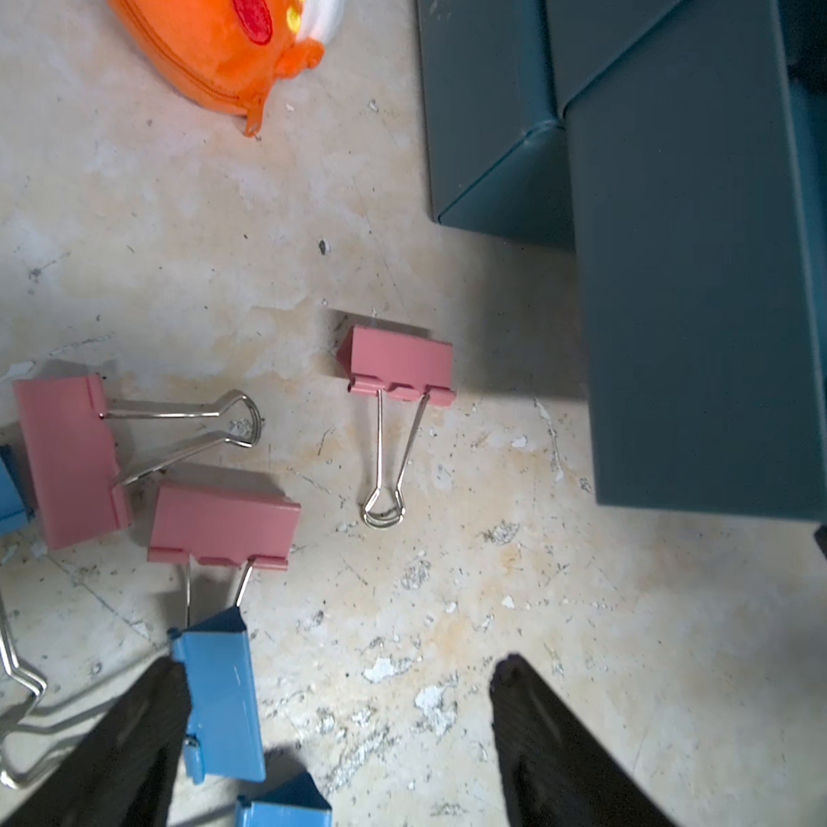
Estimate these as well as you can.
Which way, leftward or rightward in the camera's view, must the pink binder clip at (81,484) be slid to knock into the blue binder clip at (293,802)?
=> rightward
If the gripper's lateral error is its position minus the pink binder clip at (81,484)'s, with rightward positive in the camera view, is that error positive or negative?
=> positive
